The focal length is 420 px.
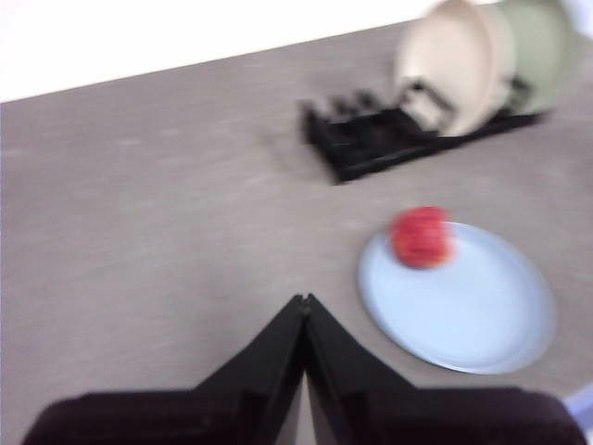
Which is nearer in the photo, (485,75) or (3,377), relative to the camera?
(3,377)

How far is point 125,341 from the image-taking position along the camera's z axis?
0.461 metres

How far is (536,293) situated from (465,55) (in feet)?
1.168

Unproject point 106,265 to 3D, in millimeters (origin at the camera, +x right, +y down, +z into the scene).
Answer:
(-245, 53, 525)

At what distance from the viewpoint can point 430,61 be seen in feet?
2.209

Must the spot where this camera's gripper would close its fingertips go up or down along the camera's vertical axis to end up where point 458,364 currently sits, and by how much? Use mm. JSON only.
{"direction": "down", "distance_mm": 117}

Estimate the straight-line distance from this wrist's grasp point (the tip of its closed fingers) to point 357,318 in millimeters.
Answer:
370

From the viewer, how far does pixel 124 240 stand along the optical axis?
0.550 m

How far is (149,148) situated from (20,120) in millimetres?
245

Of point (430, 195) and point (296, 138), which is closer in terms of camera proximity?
point (430, 195)

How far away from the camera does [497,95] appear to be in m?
0.565

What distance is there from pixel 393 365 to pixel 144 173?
44.3 centimetres

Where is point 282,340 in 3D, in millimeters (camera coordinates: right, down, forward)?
(-5, 27, 98)

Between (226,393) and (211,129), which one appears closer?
(226,393)

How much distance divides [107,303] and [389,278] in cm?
33.3

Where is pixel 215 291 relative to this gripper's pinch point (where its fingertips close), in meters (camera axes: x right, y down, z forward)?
(-0.106, 0.052, 0.379)

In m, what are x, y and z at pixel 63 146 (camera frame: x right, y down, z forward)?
(-0.382, -0.123, 0.673)

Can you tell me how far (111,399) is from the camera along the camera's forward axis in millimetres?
57

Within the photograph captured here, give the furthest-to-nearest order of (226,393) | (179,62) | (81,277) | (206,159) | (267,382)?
(179,62), (206,159), (81,277), (267,382), (226,393)

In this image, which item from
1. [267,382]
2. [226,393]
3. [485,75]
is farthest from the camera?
[485,75]

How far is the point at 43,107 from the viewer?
740mm

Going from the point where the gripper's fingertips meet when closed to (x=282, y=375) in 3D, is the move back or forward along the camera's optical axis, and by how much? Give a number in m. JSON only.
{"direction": "back", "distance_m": 0.038}

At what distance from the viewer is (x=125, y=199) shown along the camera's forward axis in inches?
23.52

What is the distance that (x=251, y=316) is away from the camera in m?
0.481

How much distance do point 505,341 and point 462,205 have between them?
0.205 m

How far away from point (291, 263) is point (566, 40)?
1.708 feet

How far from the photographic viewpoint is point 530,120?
703mm
